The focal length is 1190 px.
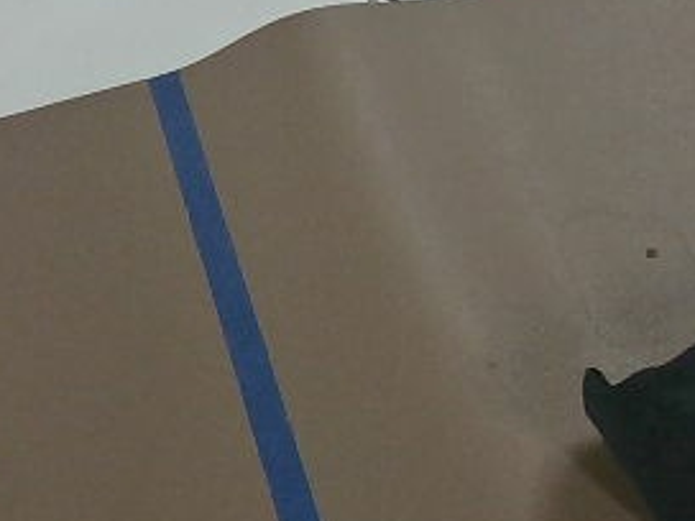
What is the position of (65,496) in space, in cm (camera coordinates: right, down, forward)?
(-7.3, 6.1, 32.6)

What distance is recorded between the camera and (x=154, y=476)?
0.327m

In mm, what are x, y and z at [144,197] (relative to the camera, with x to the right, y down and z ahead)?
(-61, -19, 369)

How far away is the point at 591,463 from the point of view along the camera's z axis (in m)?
0.319

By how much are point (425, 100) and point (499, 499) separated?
5.16 inches

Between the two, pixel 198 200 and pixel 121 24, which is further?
pixel 121 24

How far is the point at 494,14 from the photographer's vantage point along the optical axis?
395 mm

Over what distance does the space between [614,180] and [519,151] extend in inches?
1.21

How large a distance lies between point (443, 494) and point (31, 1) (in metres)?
0.337

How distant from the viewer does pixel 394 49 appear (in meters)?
0.390

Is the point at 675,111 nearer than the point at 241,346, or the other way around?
the point at 241,346

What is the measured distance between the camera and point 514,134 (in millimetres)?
371

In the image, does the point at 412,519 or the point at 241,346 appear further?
the point at 241,346

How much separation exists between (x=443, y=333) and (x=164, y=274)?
0.083m

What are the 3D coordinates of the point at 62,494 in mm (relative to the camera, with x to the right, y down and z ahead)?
(-73, 60, 326)

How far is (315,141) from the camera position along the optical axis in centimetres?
37.4

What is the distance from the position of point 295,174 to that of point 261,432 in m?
0.083

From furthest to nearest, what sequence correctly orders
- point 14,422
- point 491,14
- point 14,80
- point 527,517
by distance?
1. point 14,80
2. point 491,14
3. point 14,422
4. point 527,517

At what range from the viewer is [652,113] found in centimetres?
37.2

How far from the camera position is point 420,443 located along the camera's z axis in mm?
325

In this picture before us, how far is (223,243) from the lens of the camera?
0.359 m

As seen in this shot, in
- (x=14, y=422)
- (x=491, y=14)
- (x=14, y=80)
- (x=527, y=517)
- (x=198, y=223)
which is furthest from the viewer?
(x=14, y=80)

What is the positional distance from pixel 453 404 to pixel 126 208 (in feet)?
0.383
